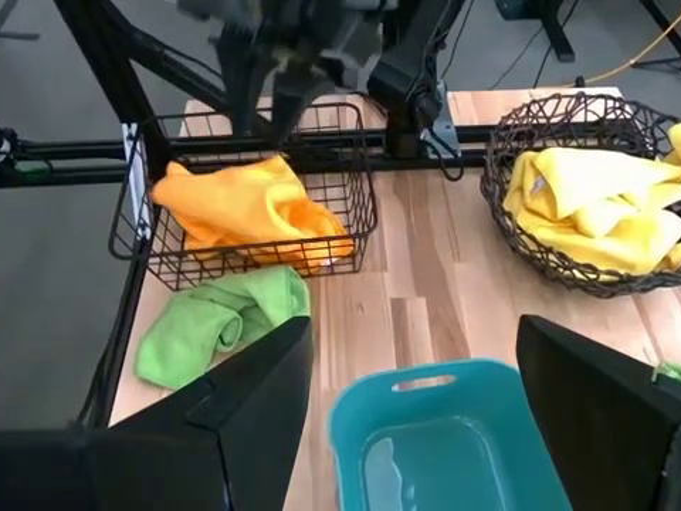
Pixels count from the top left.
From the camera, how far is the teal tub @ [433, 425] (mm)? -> roughly 487 millimeters
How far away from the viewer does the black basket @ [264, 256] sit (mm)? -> roughly 560 millimeters
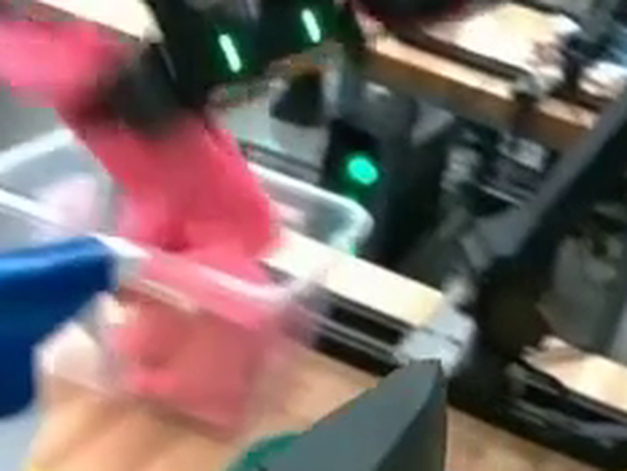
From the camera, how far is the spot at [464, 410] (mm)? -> roughly 777 millimeters
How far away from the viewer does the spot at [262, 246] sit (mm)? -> roughly 685 millimeters
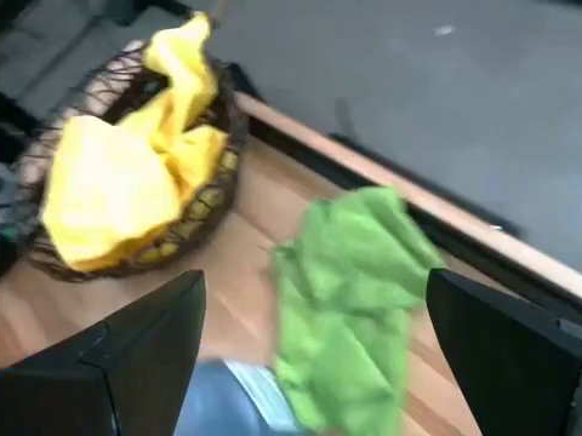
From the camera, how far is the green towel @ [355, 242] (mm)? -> roughly 381 millimeters
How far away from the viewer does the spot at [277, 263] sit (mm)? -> roughly 429 millimeters
